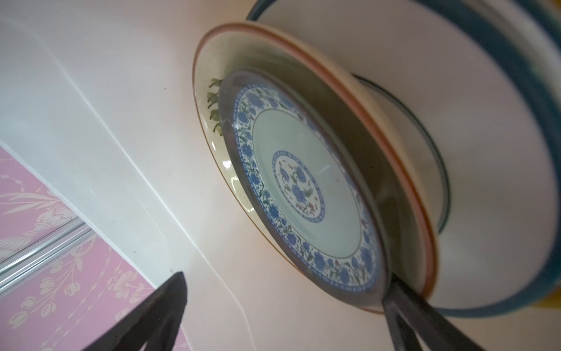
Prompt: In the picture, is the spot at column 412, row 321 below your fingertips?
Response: Yes.

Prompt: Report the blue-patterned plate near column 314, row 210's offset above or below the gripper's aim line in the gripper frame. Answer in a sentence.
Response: The gripper's vertical error to the blue-patterned plate near column 314, row 210, expressed in its own frame, is 6 mm up.

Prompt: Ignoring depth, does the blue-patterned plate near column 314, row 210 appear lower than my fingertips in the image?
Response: No.

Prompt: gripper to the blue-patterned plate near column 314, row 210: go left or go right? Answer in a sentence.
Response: Aligning the TCP with the blue-patterned plate near column 314, row 210 requires a shift to the right.

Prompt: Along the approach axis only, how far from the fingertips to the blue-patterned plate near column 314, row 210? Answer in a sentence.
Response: The forward distance from the fingertips along the gripper's pointing direction to the blue-patterned plate near column 314, row 210 is 45 mm.

